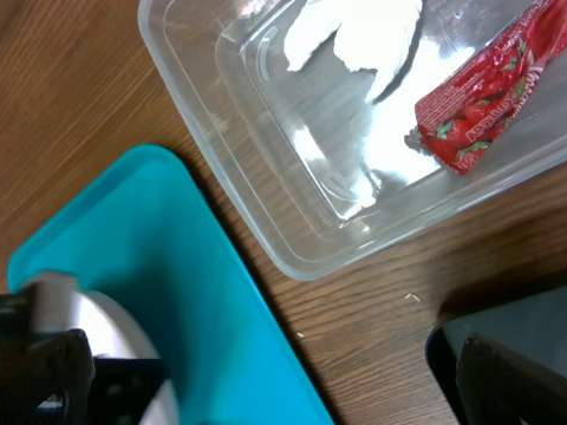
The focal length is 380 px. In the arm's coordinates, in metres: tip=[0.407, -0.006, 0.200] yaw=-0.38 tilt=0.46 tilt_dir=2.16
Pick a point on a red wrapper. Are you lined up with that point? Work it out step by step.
Red wrapper: at (467, 112)
Spot straight below the gripper: (354, 245)
Offset right in the picture ≈ 0.050 m
Offset up in the picture ≈ 0.068 m
Picture right, in the arm's axes = (cos(yaw), sin(yaw)) = (cos(-0.38), sin(-0.38)) = (0.929, -0.371)
Picture up, in the arm's axes = (-sin(yaw), cos(yaw)) = (0.371, 0.929)
Move = offset right · picture right + offset up · picture up = 0.050 · (0.929, -0.371) + 0.068 · (0.371, 0.929) = (0.072, 0.045) m
New position = tip + move = (0.407, -0.006) + (0.072, 0.045) = (0.479, 0.039) m
Length of the move = √(0.072² + 0.045²) = 0.085 m
Lined up (within 0.02 m)? 0.085 ≥ 0.02, so no
